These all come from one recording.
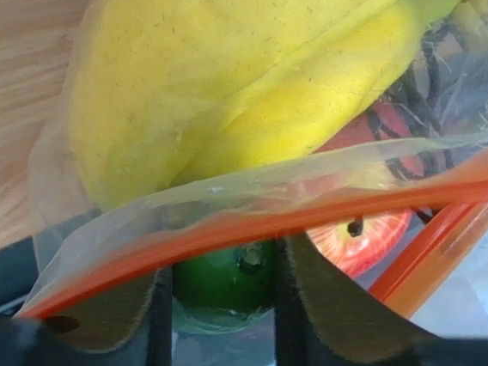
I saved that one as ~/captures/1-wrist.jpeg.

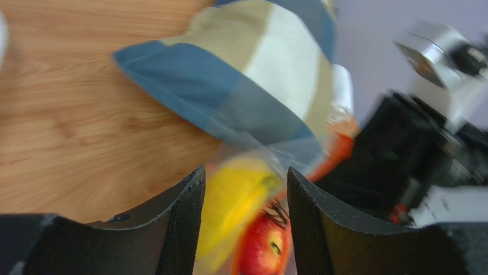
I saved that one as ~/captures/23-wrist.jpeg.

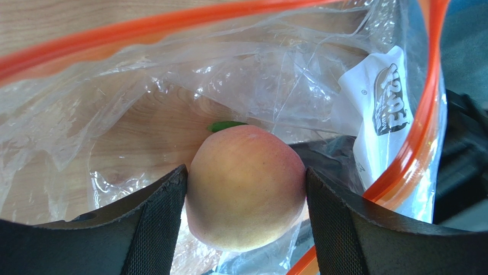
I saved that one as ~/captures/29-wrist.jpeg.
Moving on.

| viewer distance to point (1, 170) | 10.6 cm |
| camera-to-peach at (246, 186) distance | 13.0 cm |
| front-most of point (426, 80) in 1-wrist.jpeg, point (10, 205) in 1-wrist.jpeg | point (426, 80) in 1-wrist.jpeg |
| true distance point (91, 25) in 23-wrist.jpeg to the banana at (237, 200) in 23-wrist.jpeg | 39.3 cm |
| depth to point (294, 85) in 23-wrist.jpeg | 42.6 cm |
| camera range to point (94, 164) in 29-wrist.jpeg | 13.0 cm |
